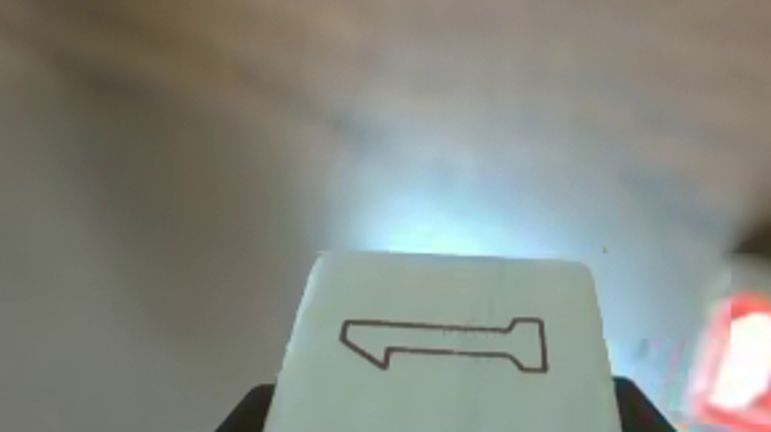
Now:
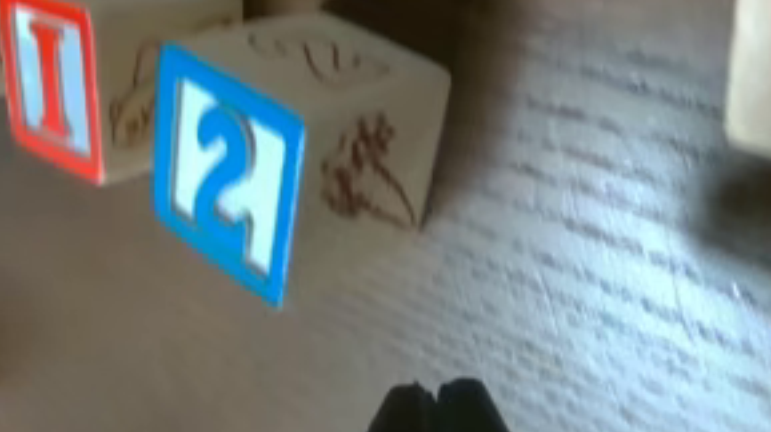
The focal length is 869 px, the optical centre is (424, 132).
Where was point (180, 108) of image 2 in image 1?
out of view
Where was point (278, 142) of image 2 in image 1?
out of view
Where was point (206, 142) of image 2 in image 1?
out of view
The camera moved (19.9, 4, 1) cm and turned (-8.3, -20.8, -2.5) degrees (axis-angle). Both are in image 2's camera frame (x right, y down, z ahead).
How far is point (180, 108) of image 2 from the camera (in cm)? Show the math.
Match in image 1: out of view, so can't triangulate
Depth by eye ~ 11.8 cm
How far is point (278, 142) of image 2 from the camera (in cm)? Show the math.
Match in image 1: out of view, so can't triangulate
Depth by eye ~ 10.7 cm
